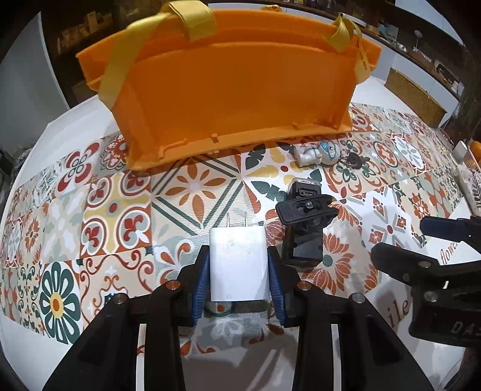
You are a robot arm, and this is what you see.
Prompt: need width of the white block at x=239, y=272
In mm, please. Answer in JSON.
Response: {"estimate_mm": 34}

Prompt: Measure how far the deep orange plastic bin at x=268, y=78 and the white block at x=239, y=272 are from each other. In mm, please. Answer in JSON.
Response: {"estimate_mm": 154}

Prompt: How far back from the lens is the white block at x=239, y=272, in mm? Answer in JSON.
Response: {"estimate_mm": 101}

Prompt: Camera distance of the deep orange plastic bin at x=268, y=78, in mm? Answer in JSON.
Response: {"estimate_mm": 132}

